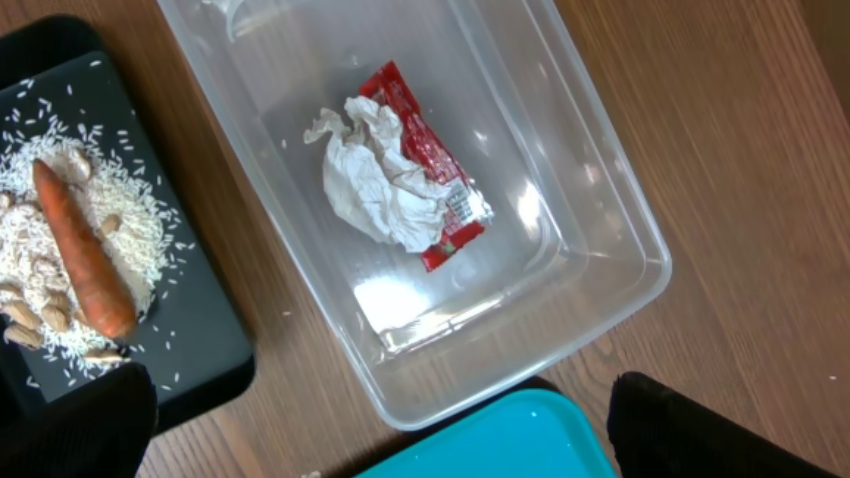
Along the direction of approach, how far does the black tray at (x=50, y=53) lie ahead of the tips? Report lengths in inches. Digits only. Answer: 10.5
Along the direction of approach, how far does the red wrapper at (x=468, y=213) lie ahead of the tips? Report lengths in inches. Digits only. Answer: 8.2
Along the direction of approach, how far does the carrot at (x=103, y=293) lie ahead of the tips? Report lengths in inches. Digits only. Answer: 7.5
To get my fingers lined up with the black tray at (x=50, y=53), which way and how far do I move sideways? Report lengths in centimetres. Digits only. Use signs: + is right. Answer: -22.6
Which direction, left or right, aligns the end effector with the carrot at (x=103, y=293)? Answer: left
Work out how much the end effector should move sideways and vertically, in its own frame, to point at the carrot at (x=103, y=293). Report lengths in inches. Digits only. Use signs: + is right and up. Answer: -7.3, -4.3
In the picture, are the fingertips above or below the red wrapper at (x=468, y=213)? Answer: below
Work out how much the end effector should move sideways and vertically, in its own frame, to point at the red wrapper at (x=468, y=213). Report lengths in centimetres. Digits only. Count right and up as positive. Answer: 5.4, -5.9
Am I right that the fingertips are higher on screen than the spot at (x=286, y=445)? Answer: yes
